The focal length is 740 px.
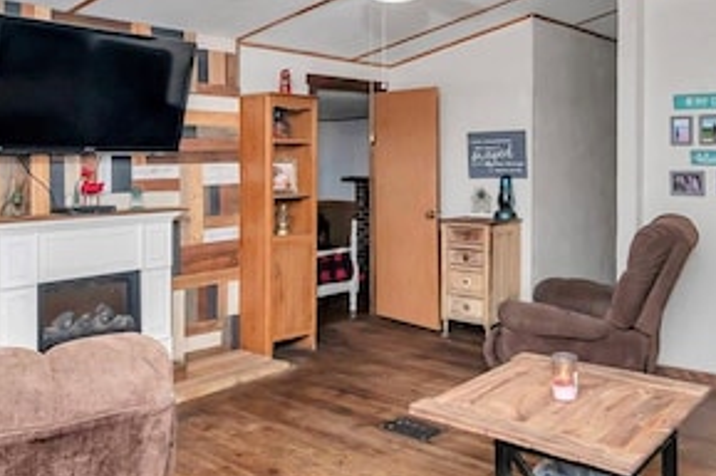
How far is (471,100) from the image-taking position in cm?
605

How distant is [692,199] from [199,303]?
131 inches

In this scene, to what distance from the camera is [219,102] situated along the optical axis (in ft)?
17.1

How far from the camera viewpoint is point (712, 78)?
4.29 meters

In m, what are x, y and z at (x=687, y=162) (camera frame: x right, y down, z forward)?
(2.04, -0.48, 4.45)

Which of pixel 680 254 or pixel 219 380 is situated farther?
pixel 219 380

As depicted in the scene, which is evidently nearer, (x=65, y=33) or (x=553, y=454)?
(x=553, y=454)

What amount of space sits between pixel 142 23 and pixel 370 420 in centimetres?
279

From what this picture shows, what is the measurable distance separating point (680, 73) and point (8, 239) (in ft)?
13.1

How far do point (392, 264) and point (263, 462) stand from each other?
2974 mm

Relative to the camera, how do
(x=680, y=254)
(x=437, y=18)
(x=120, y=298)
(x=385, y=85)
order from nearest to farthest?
(x=680, y=254) < (x=120, y=298) < (x=437, y=18) < (x=385, y=85)

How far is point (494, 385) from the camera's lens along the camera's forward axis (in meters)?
2.67

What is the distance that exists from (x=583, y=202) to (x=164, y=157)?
3.61m

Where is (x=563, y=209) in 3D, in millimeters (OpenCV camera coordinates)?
(1742, -258, 6167)

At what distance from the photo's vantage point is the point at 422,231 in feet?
20.2

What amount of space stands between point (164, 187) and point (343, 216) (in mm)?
2454

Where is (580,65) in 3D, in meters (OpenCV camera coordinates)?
(1.99, -1.54, 6.34)

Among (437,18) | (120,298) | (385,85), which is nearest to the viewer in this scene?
(120,298)

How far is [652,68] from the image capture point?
452cm

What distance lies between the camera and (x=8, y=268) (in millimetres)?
4043

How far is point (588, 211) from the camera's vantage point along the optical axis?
6516mm

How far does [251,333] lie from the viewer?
542 cm

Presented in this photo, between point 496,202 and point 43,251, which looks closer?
point 43,251
